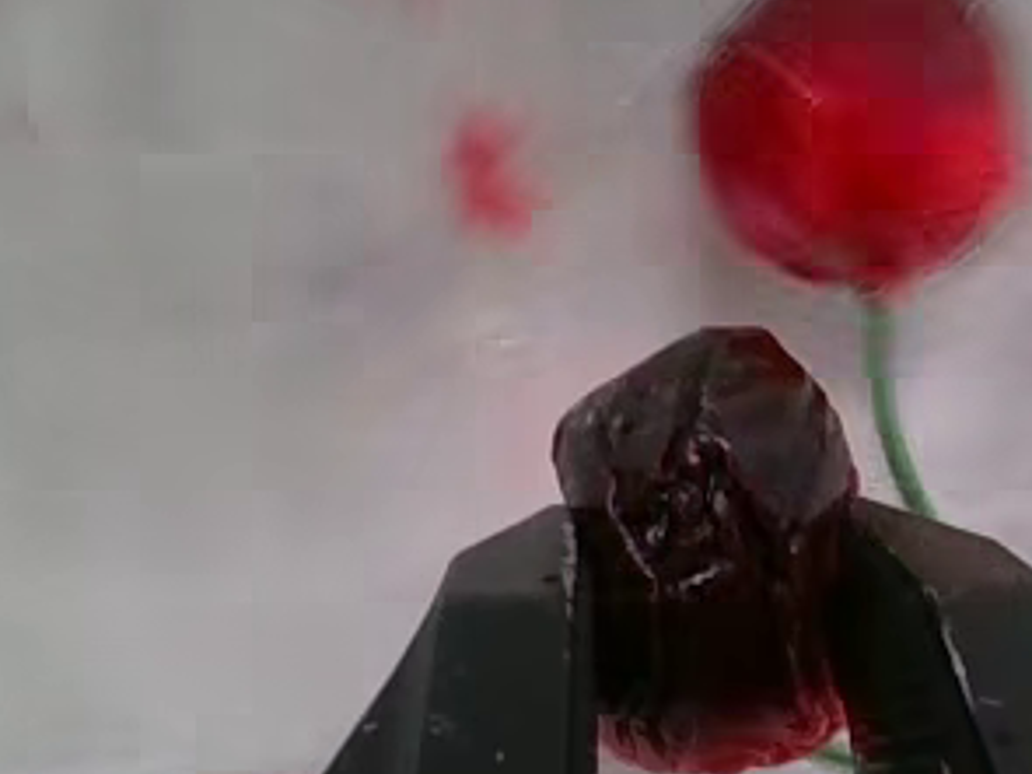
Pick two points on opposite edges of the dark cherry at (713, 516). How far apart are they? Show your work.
Actual span ≈ 3.1 cm
Endpoints: (684, 341), (757, 769)
Span in the image = sqrt((757 - 684)^2 + (769 - 341)^2) = 434 px
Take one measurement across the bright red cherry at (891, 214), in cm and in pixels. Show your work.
Actual span ≈ 2.8 cm
Endpoints: (795, 278), (1023, 128)
Span in the image = sqrt((1023 - 795)^2 + (278 - 128)^2) = 273 px
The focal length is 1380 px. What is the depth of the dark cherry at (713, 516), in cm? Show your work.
Depth = focal length * actual span / span in the image = 1380 * 3.1 / 434 = 9.9 cm
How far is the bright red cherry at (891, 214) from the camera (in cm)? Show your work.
Depth = focal length * actual span / span in the image = 1380 * 2.8 / 273 = 14.2 cm
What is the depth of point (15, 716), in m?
0.130
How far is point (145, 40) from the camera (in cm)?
12.6
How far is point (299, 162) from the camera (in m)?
0.130
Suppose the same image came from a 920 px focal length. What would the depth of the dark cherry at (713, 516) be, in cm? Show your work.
Depth = focal length * actual span / span in the image = 920 * 3.1 / 434 = 6.6 cm
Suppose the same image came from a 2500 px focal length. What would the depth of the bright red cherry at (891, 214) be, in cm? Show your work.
Depth = focal length * actual span / span in the image = 2500 * 2.8 / 273 = 25.6 cm
